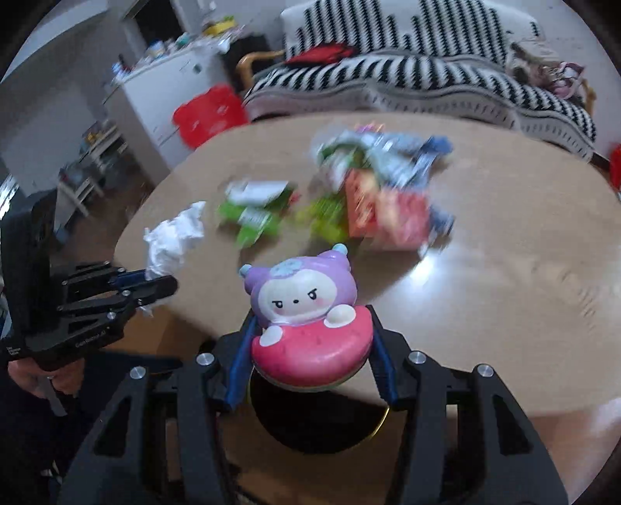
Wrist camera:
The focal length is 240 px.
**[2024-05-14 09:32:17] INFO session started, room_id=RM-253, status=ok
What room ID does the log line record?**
The room ID recorded is RM-253.

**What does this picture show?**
A black gripper holds a small purple and pink character toy above a round wooden table with colourful packets on it, while another gripper holds a crumpled white item and a sofa stands behind.

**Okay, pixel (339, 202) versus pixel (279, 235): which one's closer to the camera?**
pixel (339, 202)

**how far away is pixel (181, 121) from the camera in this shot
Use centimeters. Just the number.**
81.9

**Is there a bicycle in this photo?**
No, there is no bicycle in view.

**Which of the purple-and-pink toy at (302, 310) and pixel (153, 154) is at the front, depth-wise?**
purple-and-pink toy at (302, 310)

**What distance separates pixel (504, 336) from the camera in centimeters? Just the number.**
15.4

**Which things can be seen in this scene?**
There is a toy, two black grippers, a table, colourful packets, a crumpled white item, a red bag-like item, a white cabinet, a hand and a sofa with a patterned cover.

